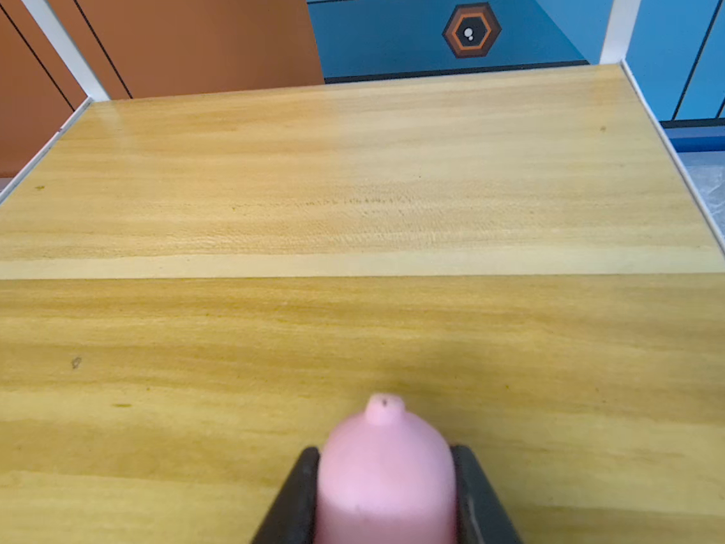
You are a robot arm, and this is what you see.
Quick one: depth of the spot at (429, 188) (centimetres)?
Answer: 16.5 centimetres
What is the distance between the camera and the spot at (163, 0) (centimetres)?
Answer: 35.7 centimetres
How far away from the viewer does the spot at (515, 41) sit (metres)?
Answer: 0.340 metres
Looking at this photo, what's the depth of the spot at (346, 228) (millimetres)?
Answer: 160 millimetres
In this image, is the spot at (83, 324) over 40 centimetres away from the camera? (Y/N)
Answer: N
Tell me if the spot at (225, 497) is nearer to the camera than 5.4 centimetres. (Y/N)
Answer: N
